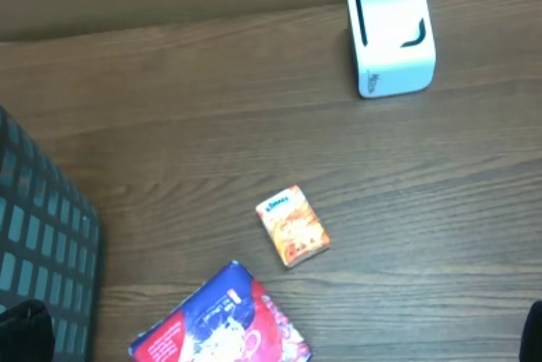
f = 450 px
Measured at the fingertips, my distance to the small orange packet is 381 millimeters.
